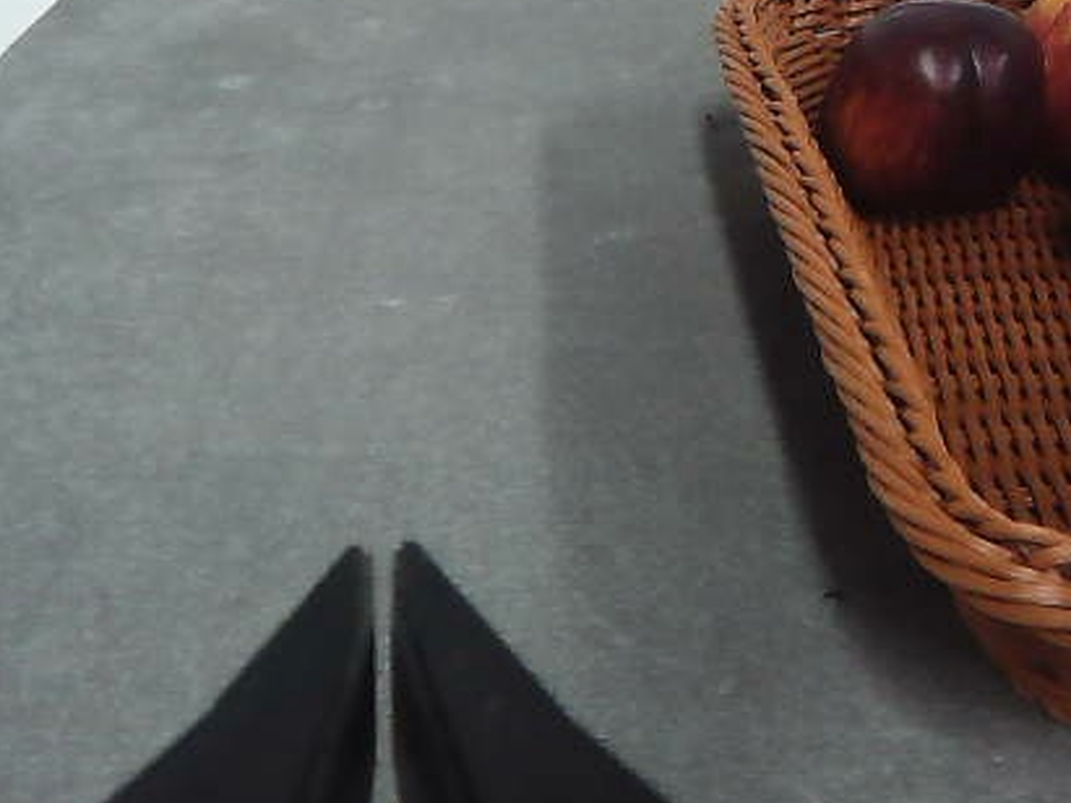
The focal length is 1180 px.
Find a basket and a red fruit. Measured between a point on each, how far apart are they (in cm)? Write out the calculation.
Basket: pixel (981, 340), depth ≈ 31.8 cm
Red fruit: pixel (934, 87), depth ≈ 33.9 cm
Difference across the image ≈ 7.1 cm
Depth difference = 33.9 - 31.8 = 2.1 cm
Straight-line distance = √(difference across the image² + depth difference²) = √(7.1² + 2.1²) = 7.4 cm
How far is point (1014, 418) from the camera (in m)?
0.291
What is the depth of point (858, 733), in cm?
23.4
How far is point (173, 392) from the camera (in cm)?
35.0
